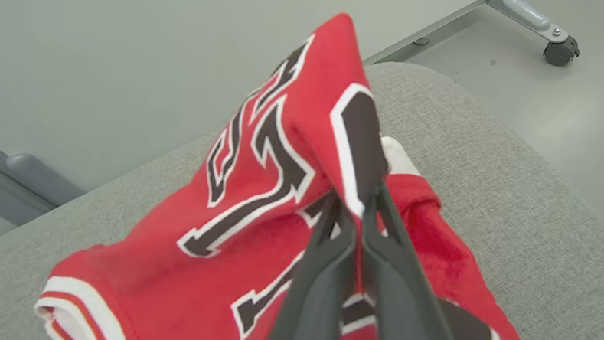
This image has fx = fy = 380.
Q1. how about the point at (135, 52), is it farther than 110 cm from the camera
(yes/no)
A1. No

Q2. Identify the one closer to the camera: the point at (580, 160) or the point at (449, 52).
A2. The point at (580, 160)

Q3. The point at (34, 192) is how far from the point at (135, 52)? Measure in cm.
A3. 29.7 cm

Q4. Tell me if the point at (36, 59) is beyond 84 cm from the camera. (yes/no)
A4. No

